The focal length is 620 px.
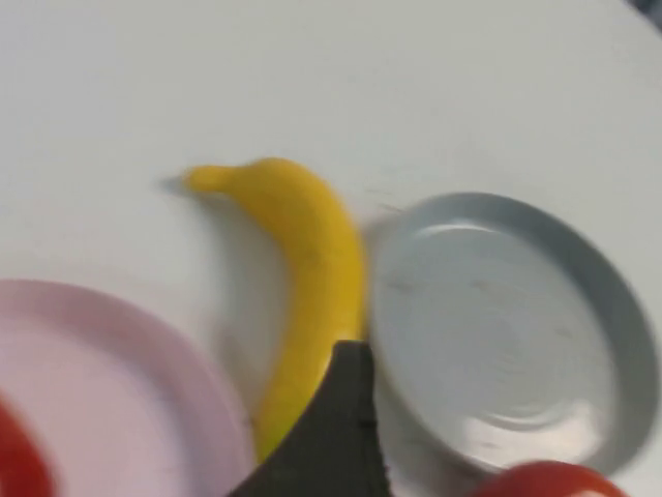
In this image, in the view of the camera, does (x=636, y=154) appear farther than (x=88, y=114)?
Yes

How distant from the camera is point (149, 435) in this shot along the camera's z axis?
261mm

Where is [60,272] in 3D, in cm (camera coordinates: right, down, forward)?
(-12.5, 0.8, 29.6)

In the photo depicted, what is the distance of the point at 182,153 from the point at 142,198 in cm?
4.3

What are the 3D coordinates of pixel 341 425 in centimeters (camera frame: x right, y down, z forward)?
(0.2, 2.2, 8.1)

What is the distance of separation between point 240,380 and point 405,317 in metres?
0.099

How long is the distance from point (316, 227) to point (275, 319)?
2.01 inches

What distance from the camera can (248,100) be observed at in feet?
1.347

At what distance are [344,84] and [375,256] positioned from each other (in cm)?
16.6

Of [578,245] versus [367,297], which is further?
[578,245]

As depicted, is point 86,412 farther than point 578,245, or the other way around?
point 578,245

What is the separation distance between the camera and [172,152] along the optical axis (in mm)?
363

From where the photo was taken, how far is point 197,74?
411mm

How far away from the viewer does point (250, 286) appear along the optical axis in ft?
1.063

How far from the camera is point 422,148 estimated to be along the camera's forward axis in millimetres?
433

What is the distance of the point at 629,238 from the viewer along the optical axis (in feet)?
1.447

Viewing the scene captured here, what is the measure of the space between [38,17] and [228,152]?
15.5 cm

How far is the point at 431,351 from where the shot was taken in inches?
13.03

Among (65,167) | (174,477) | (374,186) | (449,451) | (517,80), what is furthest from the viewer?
(517,80)

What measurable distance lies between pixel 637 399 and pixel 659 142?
0.273 metres

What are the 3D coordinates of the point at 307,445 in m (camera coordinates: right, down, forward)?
(-0.002, 0.023, 0.075)

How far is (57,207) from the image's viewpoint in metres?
0.318

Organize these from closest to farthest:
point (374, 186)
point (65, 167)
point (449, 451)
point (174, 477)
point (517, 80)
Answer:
point (174, 477) → point (449, 451) → point (65, 167) → point (374, 186) → point (517, 80)
